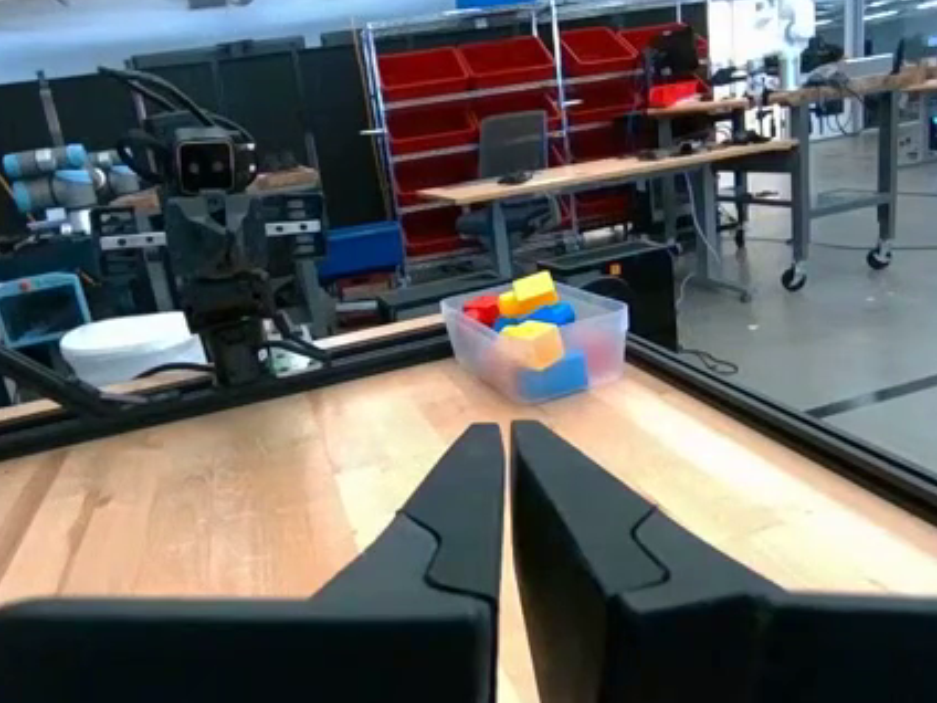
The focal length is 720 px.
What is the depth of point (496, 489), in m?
0.08
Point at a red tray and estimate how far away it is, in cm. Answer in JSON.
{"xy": [597, 54], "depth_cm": 428.8}
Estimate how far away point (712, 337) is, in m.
3.12
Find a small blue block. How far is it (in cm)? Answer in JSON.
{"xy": [544, 385], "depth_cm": 62.9}
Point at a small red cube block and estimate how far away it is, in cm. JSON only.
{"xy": [480, 308], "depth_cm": 72.9}
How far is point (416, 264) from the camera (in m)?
4.15
